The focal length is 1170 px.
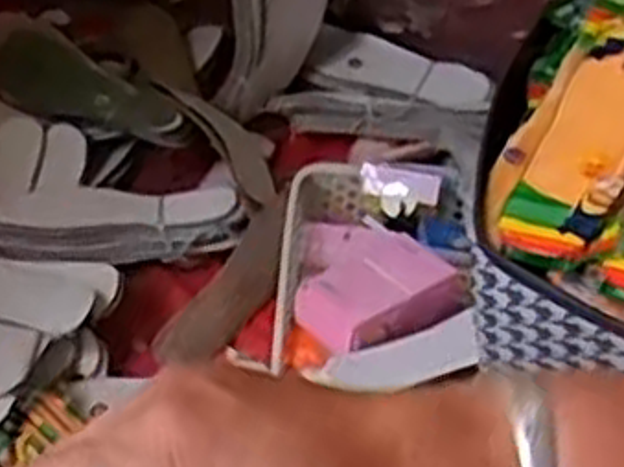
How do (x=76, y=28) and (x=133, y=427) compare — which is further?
(x=76, y=28)

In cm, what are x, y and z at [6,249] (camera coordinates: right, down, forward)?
(-28.0, 1.4, 106.4)

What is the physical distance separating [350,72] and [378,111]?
9.8 cm

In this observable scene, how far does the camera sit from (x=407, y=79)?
1.242 m

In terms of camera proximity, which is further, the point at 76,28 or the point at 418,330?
the point at 76,28

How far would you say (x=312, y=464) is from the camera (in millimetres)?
258

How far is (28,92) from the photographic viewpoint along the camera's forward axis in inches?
46.33

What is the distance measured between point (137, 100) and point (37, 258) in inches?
7.15

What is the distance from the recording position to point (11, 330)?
968mm

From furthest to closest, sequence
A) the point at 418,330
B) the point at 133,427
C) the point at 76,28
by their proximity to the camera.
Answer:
the point at 76,28
the point at 418,330
the point at 133,427

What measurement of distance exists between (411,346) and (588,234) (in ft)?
0.708

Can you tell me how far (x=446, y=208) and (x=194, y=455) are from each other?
2.564 feet

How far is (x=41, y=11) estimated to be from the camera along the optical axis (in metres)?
1.400

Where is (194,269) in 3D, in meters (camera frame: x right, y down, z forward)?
(-0.109, 0.033, 1.082)

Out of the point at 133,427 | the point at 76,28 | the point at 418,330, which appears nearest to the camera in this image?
the point at 133,427

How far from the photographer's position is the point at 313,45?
1229 millimetres

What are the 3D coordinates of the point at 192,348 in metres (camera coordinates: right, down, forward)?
(-0.103, 0.099, 1.003)

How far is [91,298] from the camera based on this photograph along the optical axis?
995 millimetres

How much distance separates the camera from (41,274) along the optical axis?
102.7cm

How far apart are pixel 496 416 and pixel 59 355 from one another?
0.745 meters

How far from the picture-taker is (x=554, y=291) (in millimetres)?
670

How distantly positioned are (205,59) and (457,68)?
296 millimetres
